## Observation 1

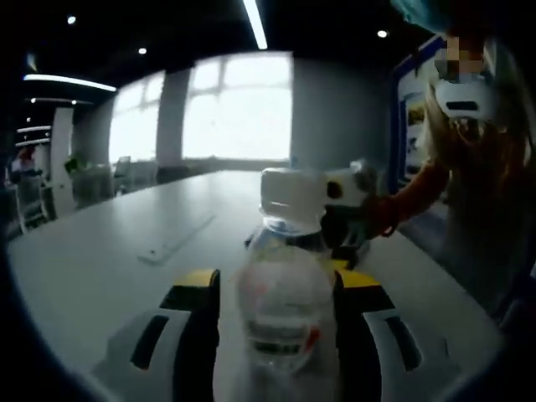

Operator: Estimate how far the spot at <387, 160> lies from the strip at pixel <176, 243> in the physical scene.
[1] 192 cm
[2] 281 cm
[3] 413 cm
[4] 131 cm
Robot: [2]
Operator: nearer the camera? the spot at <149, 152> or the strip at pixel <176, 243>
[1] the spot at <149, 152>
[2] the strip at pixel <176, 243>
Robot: [2]
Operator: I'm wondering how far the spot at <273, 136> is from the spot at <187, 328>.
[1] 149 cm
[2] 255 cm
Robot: [2]
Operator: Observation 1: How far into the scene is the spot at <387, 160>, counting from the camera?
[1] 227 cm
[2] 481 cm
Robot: [1]
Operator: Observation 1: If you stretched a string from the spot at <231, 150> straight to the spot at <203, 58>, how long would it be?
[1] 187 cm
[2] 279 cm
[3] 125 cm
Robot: [1]
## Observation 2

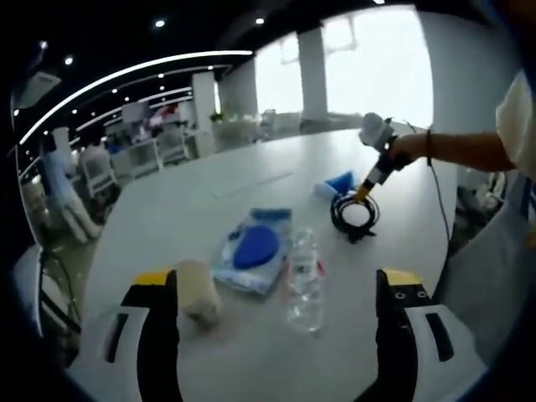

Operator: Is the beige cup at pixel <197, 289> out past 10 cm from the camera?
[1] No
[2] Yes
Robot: [2]
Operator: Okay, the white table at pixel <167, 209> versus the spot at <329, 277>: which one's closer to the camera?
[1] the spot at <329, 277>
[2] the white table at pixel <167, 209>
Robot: [1]
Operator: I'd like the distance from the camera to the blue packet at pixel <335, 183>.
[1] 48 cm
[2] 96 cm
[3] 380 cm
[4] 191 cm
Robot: [1]
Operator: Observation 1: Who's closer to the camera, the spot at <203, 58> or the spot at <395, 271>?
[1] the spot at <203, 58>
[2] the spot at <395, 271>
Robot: [2]
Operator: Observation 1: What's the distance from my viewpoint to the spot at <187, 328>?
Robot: 5 cm
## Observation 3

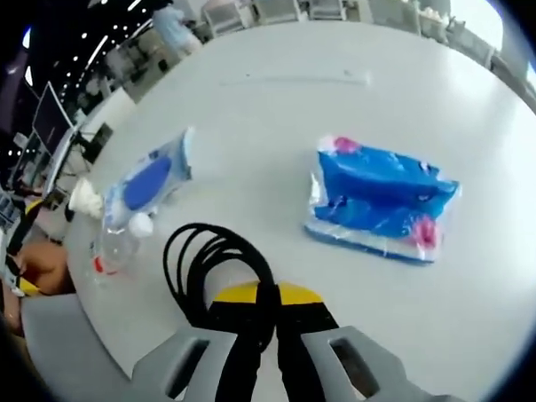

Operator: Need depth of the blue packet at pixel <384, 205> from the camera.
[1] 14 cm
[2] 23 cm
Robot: [1]
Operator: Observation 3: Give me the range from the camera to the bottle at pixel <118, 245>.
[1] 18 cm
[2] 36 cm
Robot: [1]
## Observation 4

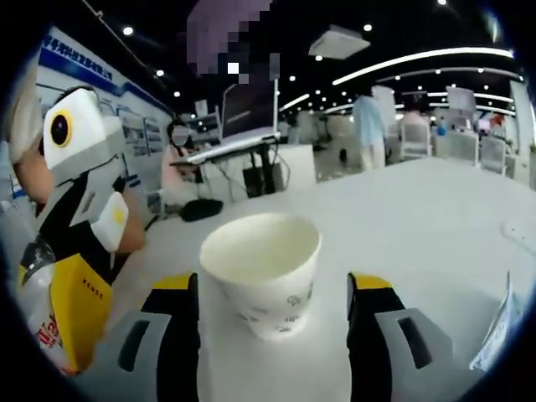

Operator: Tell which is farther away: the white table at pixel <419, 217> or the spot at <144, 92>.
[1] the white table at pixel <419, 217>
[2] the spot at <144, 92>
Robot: [2]
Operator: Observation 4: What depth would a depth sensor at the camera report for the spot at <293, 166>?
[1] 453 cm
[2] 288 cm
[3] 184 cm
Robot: [3]
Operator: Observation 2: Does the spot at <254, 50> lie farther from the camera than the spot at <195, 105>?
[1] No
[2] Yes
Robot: [1]
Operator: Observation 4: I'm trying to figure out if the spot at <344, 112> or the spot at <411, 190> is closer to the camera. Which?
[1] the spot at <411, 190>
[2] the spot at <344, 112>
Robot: [1]
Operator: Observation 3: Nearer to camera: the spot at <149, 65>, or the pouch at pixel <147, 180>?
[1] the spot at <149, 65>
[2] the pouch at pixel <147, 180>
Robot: [2]
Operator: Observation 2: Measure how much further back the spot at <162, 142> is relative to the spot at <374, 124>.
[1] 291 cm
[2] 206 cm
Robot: [2]
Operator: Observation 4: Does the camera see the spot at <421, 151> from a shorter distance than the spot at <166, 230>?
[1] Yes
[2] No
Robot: [2]
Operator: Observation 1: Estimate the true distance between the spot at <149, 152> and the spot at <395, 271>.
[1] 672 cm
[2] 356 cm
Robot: [2]
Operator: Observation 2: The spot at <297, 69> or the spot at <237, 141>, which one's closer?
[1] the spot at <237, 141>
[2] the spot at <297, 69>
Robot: [1]
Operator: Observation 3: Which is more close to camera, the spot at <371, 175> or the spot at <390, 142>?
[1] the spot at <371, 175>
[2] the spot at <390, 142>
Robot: [1]
